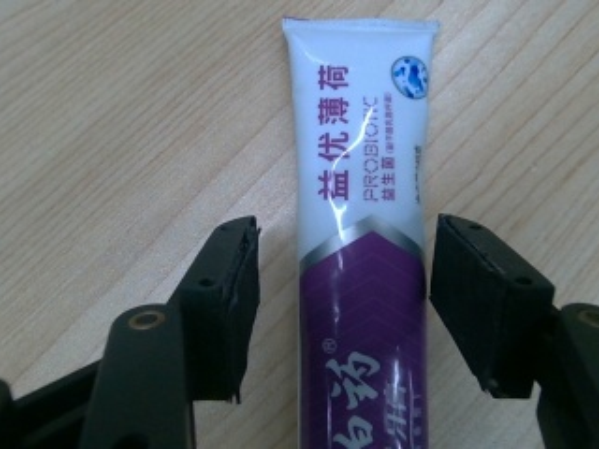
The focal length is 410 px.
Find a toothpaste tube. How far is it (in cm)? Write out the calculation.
Location: (362, 58)
Edge pixels: (298, 233), (422, 233)
Span in pixels = 422 - 298 = 124 px
Real span ≈ 3.3 cm
Depth = focal length * real span / span in pixels = 410 * 3.3 / 124 = 10.9 cm
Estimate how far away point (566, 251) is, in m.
0.120
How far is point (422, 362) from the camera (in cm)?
10.4
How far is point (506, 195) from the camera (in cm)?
12.2
